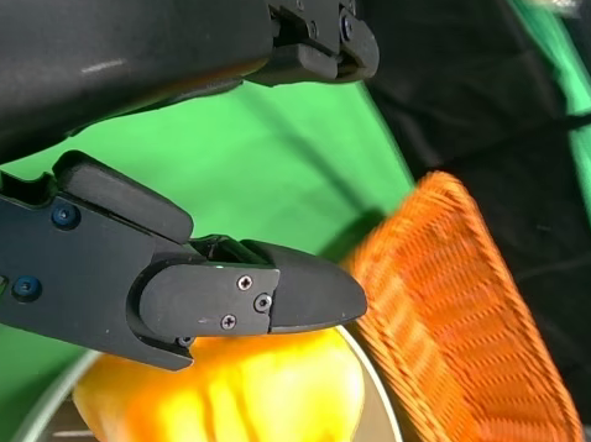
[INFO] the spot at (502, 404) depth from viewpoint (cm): 46.7
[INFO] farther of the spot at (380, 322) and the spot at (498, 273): spot at (498, 273)
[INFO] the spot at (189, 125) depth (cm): 33.5
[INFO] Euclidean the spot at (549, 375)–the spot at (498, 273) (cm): 10.9
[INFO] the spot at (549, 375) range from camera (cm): 44.9
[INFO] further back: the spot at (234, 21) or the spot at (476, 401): spot at (476, 401)
